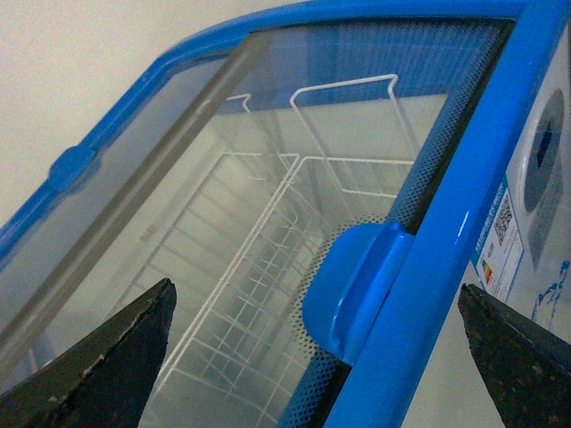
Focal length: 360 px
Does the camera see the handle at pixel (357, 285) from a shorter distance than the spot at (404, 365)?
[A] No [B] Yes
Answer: [A] No
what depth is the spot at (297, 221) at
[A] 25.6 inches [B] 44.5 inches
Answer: [A] 25.6 inches
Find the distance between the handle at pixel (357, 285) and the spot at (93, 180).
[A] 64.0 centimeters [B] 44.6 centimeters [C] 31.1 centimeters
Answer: [B] 44.6 centimeters
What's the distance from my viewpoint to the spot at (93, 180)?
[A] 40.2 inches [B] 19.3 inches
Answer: [B] 19.3 inches
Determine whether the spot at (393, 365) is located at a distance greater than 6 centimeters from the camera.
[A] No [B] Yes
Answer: [B] Yes
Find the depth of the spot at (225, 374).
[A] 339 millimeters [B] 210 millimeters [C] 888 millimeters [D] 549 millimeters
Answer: [D] 549 millimeters
